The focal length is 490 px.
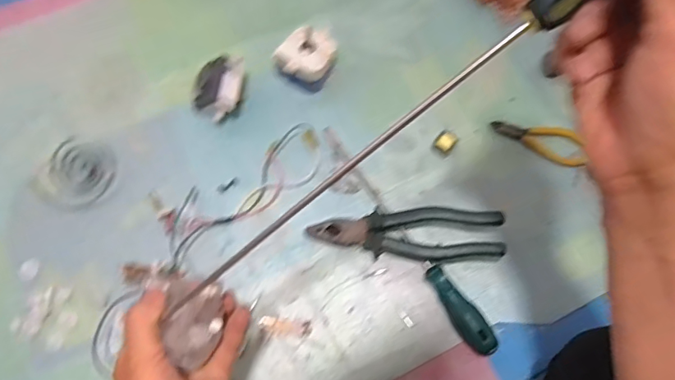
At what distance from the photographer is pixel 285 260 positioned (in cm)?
51.8

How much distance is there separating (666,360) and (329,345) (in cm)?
29.8

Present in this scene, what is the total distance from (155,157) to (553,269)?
0.445m

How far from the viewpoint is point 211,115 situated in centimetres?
54.9

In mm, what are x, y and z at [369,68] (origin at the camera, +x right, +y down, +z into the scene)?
(38, -144, 581)

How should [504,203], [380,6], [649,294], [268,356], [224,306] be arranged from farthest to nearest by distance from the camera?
[380,6]
[504,203]
[268,356]
[224,306]
[649,294]

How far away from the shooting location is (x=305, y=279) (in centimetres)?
50.8

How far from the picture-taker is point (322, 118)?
1.834 ft

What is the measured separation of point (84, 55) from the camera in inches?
23.29

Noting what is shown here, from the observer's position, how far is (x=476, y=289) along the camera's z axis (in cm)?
49.2

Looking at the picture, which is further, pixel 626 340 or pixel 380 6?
pixel 380 6

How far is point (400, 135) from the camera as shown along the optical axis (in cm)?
55.1

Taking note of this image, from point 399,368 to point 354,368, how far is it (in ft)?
0.144

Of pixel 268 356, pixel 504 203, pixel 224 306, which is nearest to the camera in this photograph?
pixel 224 306

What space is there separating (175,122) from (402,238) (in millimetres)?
288

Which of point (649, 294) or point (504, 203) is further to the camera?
point (504, 203)

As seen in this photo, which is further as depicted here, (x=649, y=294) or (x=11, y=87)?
(x=11, y=87)

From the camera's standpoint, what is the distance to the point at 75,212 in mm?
523

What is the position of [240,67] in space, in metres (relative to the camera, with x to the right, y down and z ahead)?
(-0.106, -0.134, 0.534)

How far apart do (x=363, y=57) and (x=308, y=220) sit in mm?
212

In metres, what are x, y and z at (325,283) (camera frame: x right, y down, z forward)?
(-0.012, 0.096, 0.506)

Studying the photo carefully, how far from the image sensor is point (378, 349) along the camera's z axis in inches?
18.96

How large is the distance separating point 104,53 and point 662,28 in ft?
1.895
